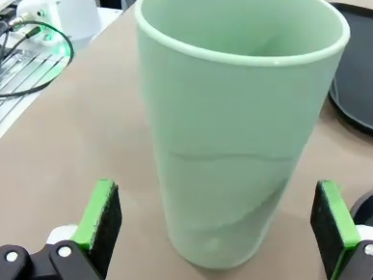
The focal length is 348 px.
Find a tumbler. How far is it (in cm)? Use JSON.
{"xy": [238, 131], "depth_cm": 12.1}
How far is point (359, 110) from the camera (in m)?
0.348
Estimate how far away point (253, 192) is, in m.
0.148
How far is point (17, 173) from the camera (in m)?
0.249
